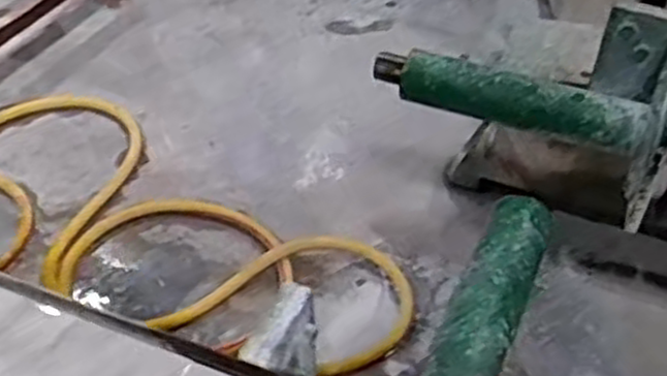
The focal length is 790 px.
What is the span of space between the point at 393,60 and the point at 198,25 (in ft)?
3.738

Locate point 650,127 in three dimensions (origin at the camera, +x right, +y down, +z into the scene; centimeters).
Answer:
(47.1, -8.9, 116.1)

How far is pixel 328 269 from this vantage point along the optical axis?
1.823m

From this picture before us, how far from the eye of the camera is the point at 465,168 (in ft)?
6.580

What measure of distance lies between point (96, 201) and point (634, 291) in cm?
130.1

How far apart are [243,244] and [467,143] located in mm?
696

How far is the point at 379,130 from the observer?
2274 mm

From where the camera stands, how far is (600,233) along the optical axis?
6.340 ft

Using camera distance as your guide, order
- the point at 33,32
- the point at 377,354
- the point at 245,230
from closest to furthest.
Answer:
the point at 377,354 → the point at 245,230 → the point at 33,32

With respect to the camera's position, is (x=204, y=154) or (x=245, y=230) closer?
(x=245, y=230)

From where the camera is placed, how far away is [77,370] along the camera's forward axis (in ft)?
2.371

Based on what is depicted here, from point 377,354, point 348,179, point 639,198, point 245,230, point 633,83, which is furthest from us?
point 348,179

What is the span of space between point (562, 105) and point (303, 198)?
919 millimetres

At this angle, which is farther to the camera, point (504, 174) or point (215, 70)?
point (215, 70)

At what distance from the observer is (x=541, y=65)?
1836 mm

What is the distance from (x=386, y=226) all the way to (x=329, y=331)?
365 millimetres

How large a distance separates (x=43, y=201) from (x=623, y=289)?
1.395 metres

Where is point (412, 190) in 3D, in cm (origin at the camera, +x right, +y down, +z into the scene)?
(20.7, 0.9, 205.2)

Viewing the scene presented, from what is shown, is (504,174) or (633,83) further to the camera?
(504,174)

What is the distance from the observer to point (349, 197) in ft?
6.786

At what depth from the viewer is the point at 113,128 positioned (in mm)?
2129

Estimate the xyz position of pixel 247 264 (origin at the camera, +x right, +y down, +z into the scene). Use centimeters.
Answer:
(-18.8, 17.2, 175.8)

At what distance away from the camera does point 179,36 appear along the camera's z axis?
2.294 m
